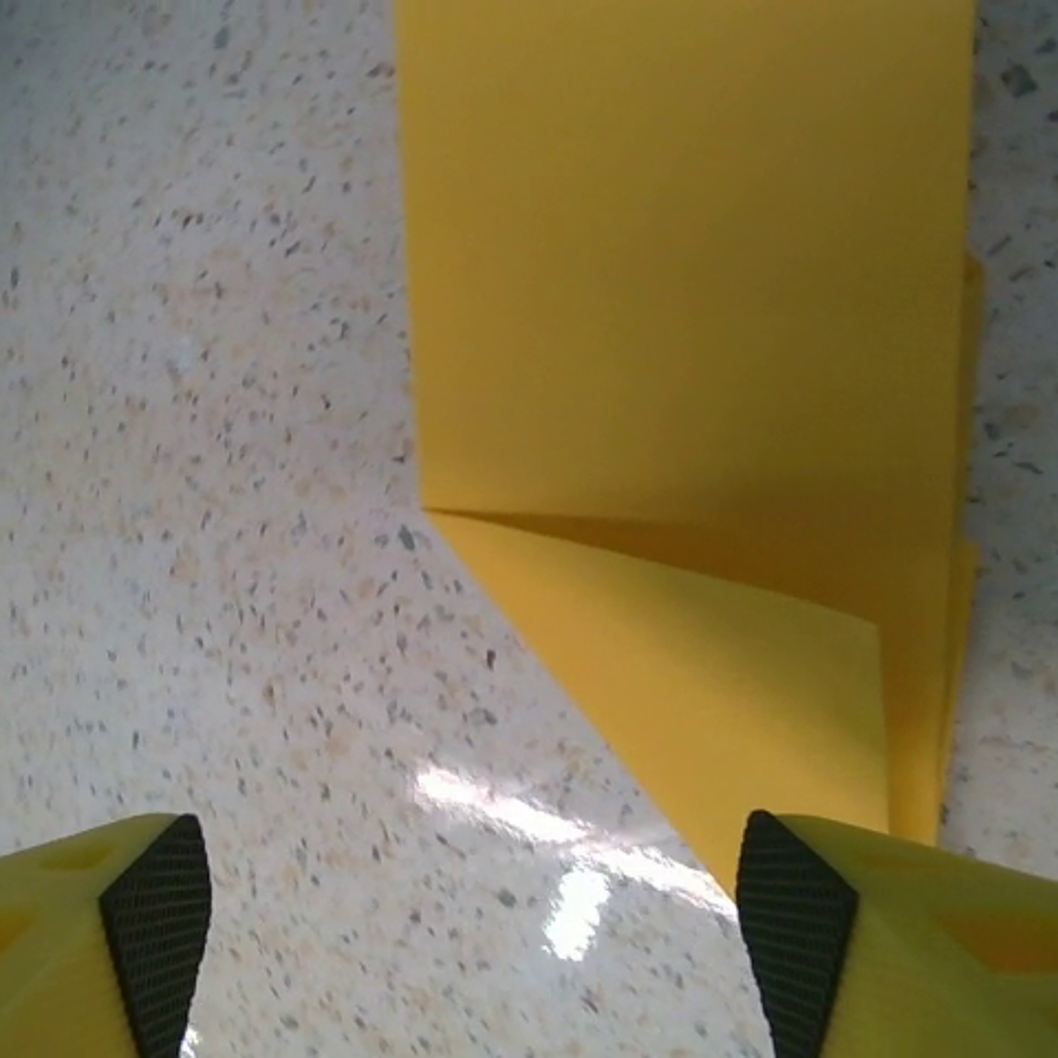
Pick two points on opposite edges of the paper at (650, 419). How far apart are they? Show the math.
Physical span ≈ 9.4 cm
Edge pixels: (417, 419), (964, 419)
Apparent span = 964 - 417 = 547 px
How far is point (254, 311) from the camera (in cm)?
18.9
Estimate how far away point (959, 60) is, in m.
0.122
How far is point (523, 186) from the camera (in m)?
0.150
